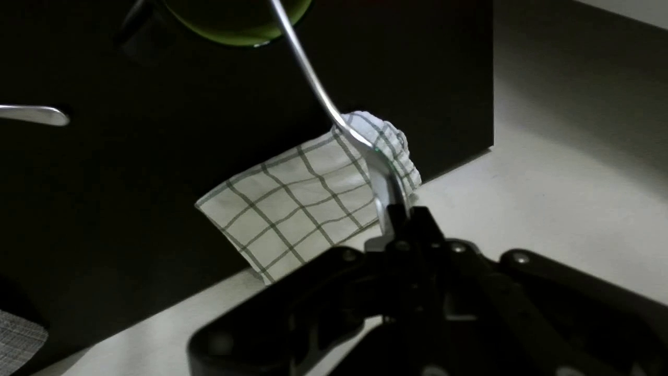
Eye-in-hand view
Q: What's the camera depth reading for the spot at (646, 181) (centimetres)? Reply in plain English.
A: The depth is 40.3 cm.
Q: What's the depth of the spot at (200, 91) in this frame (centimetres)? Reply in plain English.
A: Estimated at 31.5 cm.
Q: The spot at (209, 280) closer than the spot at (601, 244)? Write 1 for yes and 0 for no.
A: 0
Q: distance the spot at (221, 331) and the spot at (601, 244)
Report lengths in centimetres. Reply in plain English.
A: That's roughly 40.4 cm.
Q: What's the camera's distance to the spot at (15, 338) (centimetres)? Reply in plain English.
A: The depth is 38.2 cm.
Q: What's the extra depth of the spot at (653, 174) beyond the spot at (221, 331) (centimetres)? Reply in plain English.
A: Looks like 31.9 cm.
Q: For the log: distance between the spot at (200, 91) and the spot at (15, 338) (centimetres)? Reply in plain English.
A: About 31.6 cm.
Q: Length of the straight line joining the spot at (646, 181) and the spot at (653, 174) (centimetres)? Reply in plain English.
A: Best guess: 1.3 cm.
